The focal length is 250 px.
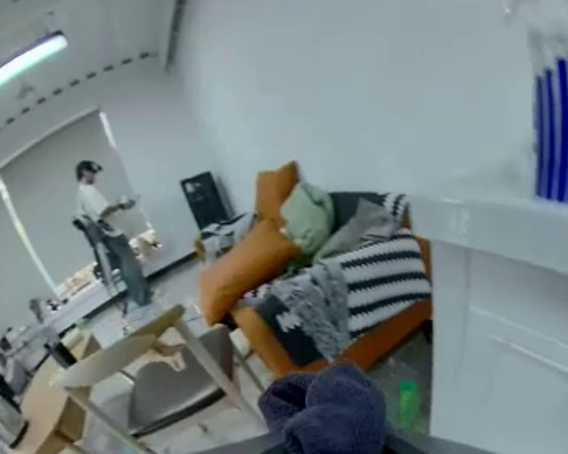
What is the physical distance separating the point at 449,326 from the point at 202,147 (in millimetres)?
3574

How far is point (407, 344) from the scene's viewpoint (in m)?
0.94

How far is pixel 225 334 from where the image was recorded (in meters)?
0.83

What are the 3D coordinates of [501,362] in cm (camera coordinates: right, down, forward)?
(27.2, 15.7, 20.4)

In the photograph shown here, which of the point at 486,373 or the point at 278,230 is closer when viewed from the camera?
the point at 486,373

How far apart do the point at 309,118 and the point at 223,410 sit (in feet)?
4.00

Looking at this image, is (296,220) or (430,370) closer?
(430,370)

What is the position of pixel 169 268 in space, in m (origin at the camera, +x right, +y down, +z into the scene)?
(-1.612, 0.505, 3.472)

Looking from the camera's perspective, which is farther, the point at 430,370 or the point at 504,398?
the point at 430,370

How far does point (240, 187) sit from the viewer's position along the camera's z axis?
2.56 metres

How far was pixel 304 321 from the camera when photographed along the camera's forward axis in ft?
1.91

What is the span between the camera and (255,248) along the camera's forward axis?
3.727 ft

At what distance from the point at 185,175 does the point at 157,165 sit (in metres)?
0.38

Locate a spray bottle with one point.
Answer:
[560, 108]

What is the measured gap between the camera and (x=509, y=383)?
7.64 inches

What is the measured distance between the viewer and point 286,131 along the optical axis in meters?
1.43

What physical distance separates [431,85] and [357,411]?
825 millimetres

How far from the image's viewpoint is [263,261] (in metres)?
1.09
